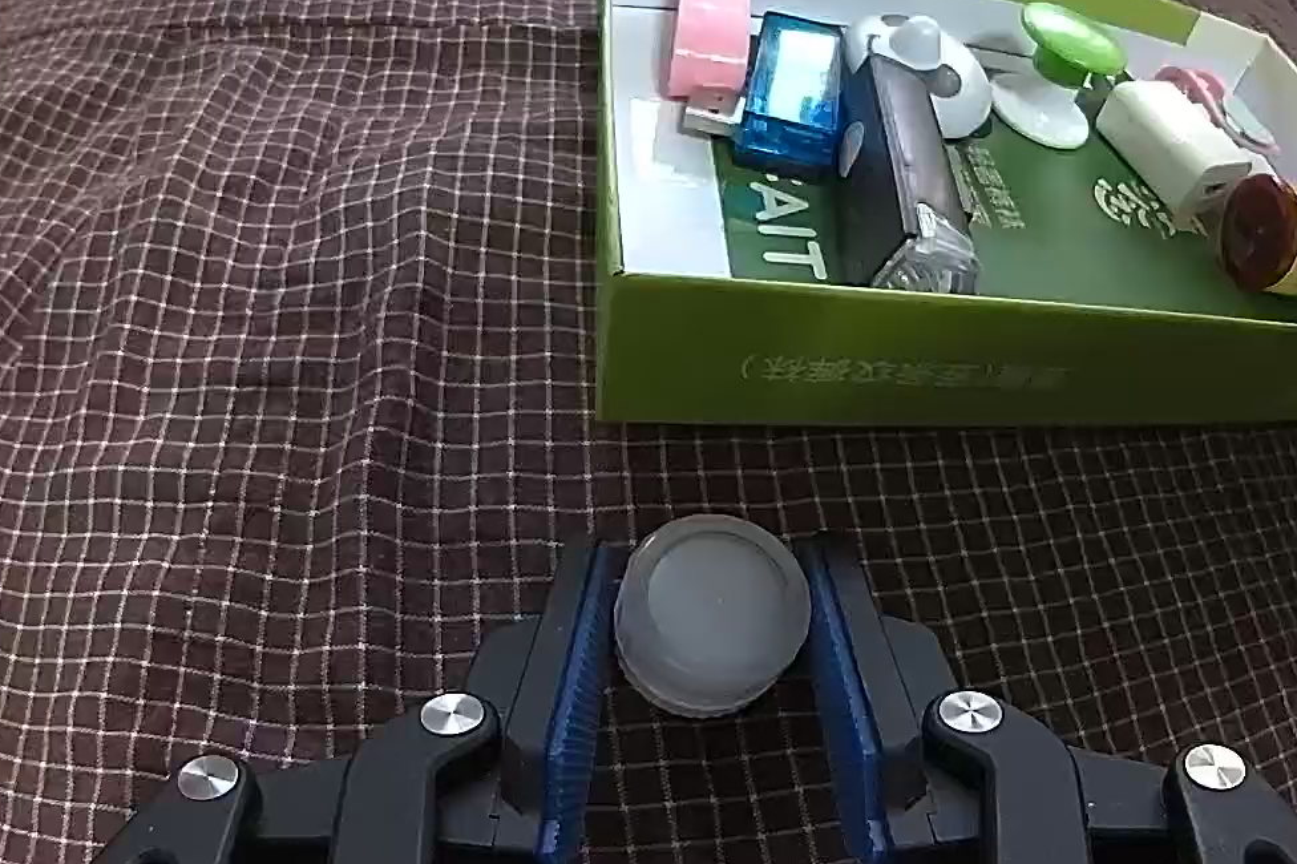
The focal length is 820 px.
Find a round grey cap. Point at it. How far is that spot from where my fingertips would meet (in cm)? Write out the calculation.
Where the fingertips would meet: at (698, 558), depth ≈ 13.1 cm
Round grey cap: at (711, 620), depth ≈ 10.4 cm
Forward = object depth − fingertip depth = 10.4 − 13.1 = -2.7 cm
Right of the fingertips ≈ 0.2 cm
Down from the fingertips ≈ 0.2 cm
Straight-line distance = √(forward² + right² + down²) = √((-2.7)² + 0.2² + 0.2²) = 2.7 cm
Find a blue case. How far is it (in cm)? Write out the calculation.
Location: (794, 88)
Edges: (747, 88), (840, 102)
Span in the image = √((840 − 747)² + (102 − 88)²) = 94 px
Real span ≈ 2.1 cm
Distance from the camera = focal length × real span ÷ span in the image = 820 × 2.1 ÷ 94 = 18.3 cm
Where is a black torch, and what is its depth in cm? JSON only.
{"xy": [910, 188], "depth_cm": 14.3}
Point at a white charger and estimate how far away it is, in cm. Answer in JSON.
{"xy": [1176, 141], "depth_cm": 19.6}
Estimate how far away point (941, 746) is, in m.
0.073
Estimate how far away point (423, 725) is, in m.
0.075
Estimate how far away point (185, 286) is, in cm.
14.4
